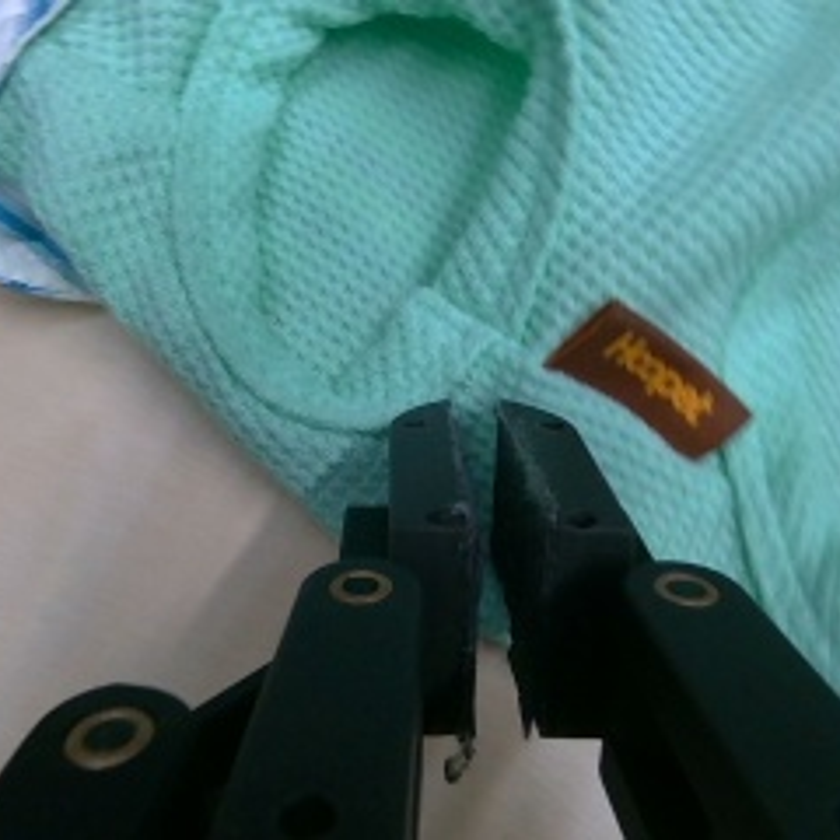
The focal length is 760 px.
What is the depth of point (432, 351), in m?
0.10
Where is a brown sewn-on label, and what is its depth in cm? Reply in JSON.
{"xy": [624, 358], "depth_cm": 10.3}
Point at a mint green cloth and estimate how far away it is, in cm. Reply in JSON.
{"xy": [351, 187], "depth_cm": 11.2}
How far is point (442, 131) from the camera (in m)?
0.12
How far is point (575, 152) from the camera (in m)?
0.10
